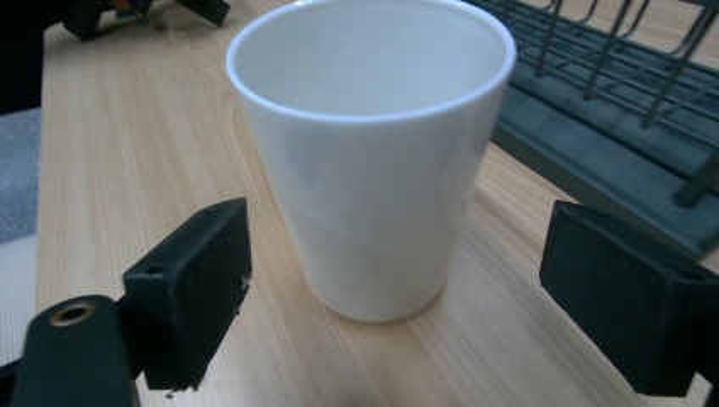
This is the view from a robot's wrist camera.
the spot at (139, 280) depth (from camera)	6.1 centimeters.
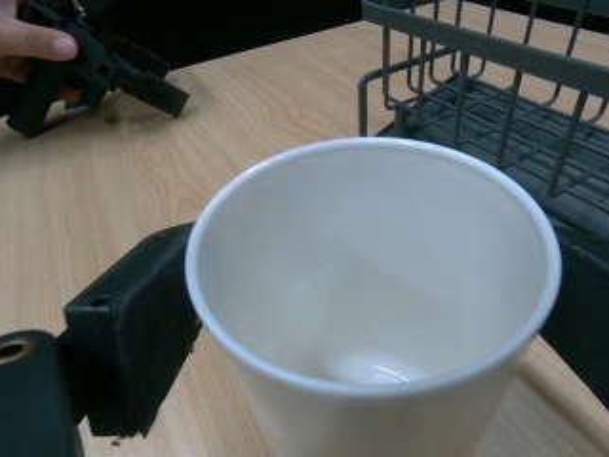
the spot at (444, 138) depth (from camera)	24.3 centimeters.
